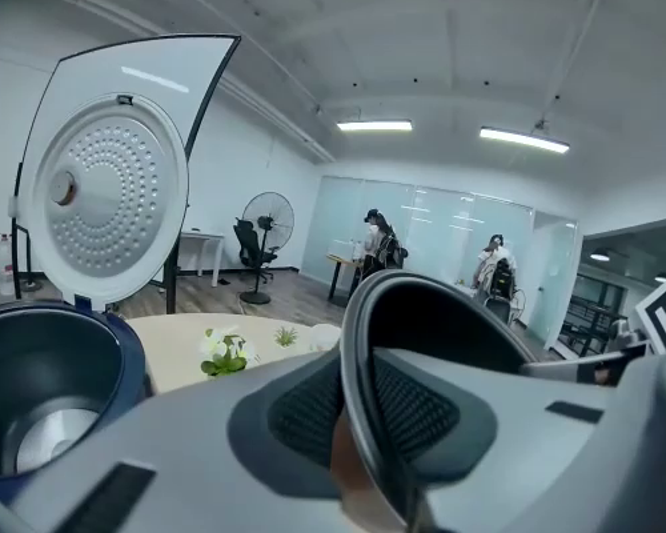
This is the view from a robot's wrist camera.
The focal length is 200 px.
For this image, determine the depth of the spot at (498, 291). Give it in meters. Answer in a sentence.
Looking through the camera, the spot at (498, 291) is about 1.610 meters away.
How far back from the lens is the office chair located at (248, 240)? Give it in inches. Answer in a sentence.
The camera is separated from the office chair located at (248, 240) by 118.9 inches.
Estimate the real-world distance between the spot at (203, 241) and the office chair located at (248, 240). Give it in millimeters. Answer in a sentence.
Between the spot at (203, 241) and the office chair located at (248, 240), the distance is 704 millimeters.
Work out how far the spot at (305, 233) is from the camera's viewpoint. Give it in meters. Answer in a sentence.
From where the picture was taken, the spot at (305, 233) is about 4.629 meters away.
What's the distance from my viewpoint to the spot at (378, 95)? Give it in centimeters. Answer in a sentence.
Measured from the camera, the spot at (378, 95) is 262.4 centimeters away.
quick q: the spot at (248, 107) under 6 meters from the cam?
Yes.
